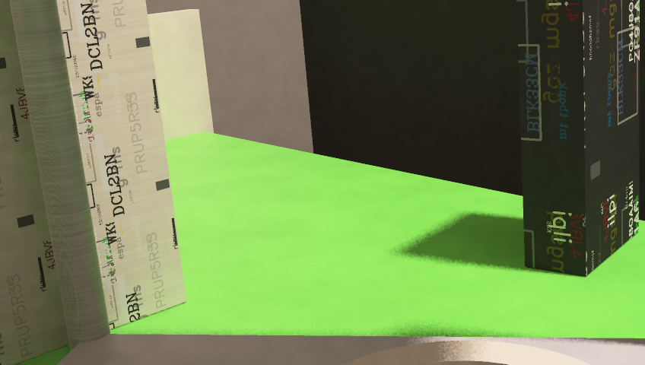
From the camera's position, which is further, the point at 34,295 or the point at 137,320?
the point at 137,320

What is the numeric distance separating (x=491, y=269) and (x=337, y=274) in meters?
0.095

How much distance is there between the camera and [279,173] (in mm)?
818

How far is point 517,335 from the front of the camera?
0.444 m

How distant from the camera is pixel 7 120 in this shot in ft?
1.449

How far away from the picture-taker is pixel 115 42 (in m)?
0.473

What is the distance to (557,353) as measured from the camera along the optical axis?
290 mm

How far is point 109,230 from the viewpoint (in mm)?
487

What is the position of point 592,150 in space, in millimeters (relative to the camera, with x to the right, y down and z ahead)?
(153, -18, 499)

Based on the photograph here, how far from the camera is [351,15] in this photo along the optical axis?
1061 millimetres

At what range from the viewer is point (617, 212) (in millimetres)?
542

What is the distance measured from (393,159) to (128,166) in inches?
23.72

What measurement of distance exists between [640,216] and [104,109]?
1.730 feet

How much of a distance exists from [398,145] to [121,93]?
600 mm

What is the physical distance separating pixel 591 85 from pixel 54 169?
0.291m

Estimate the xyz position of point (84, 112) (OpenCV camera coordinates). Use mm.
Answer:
(-127, -37, 467)

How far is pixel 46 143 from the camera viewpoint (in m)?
0.425

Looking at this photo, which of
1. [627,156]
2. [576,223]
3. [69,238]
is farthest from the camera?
[627,156]

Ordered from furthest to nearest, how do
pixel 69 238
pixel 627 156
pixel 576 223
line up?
pixel 627 156 → pixel 576 223 → pixel 69 238

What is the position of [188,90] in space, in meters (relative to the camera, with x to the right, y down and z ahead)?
(-0.158, -0.108, 1.035)

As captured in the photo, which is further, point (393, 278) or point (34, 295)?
point (393, 278)

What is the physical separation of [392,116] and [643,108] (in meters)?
0.334
